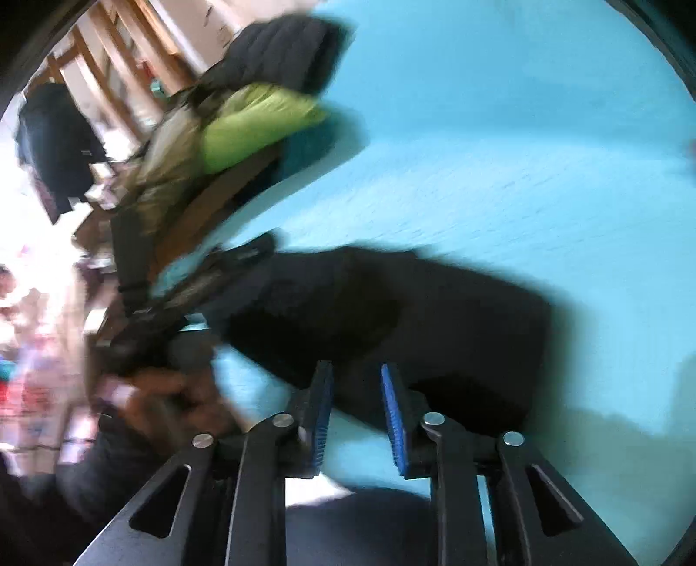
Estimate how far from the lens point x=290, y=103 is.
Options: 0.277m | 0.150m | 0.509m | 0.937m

0.509m

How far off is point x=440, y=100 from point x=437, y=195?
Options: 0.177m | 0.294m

0.294m

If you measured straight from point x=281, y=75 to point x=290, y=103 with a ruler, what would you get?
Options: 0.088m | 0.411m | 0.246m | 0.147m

0.147m

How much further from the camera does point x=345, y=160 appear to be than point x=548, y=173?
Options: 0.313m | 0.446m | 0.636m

0.313m

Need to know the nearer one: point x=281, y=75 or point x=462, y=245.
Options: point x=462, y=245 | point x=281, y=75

point x=462, y=245

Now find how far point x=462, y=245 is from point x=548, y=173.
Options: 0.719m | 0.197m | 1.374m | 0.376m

0.197m

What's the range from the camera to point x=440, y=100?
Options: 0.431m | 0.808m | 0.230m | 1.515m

0.431m

